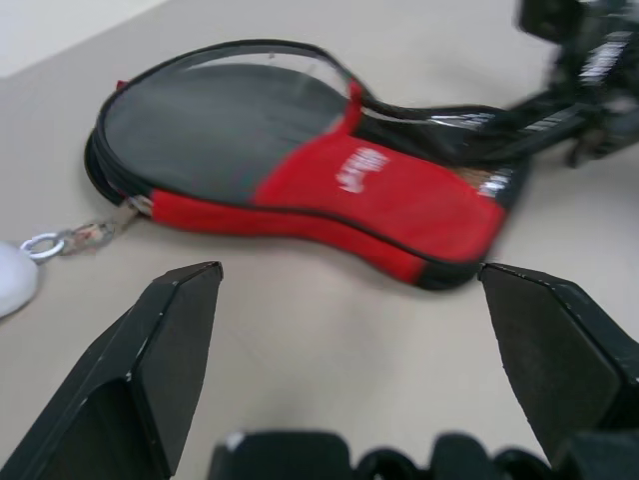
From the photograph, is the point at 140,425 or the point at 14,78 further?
the point at 14,78

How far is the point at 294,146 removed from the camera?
0.27 metres

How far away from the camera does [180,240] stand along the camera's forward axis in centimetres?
22.3

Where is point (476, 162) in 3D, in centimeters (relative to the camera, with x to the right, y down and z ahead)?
(9.9, -5.0, 24.9)

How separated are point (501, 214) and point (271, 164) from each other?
144mm

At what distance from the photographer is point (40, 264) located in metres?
0.21

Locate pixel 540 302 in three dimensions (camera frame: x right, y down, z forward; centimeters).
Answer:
(4.4, 1.2, 7.8)

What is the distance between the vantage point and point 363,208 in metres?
0.22

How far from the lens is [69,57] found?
1.145ft

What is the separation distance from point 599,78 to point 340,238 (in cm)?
17.2

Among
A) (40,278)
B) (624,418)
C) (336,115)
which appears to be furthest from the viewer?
(336,115)

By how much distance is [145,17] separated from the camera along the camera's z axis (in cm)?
39.8

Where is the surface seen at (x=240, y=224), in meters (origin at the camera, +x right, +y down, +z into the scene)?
(-0.044, -0.010, 0.219)

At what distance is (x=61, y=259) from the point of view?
21.5cm

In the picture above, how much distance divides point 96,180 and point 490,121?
0.25 metres

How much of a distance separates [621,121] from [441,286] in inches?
5.66

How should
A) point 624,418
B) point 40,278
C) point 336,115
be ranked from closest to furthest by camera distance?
point 624,418
point 40,278
point 336,115

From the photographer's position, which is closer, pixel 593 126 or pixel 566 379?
pixel 566 379

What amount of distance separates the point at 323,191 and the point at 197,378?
0.535 feet

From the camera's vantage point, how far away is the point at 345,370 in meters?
0.18

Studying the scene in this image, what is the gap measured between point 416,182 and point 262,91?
0.14 meters

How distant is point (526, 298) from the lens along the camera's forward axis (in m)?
0.08

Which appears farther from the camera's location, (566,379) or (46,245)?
(46,245)
